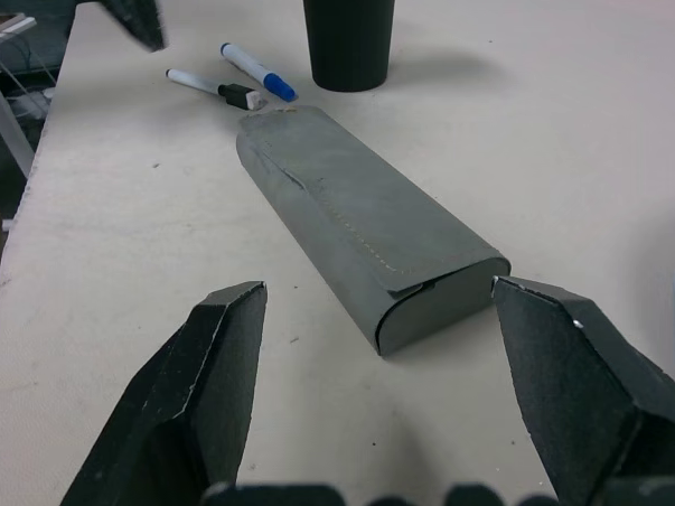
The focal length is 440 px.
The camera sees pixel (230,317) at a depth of 0.077 m.
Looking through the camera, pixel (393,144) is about 0.266 m away.
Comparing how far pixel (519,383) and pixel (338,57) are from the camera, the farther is pixel (338,57).
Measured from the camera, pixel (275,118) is 0.242 m away.
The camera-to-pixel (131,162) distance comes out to 0.261 m.
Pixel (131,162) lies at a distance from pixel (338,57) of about 0.153 m.
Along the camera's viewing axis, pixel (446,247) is 0.161 m out.
